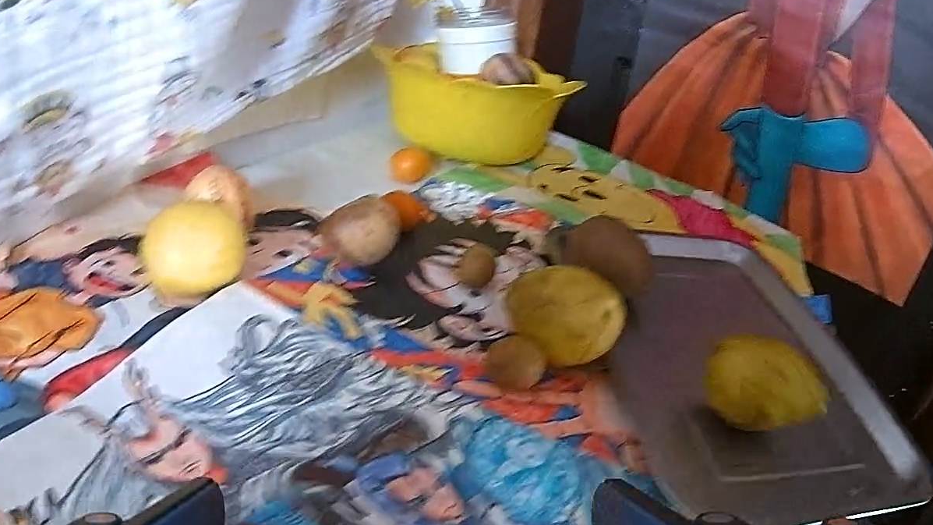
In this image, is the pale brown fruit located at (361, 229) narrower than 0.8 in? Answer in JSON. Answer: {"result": false}
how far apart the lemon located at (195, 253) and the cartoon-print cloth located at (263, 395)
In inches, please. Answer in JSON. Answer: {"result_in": 3.7}
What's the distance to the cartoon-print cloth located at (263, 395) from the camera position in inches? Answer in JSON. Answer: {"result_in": 9.9}
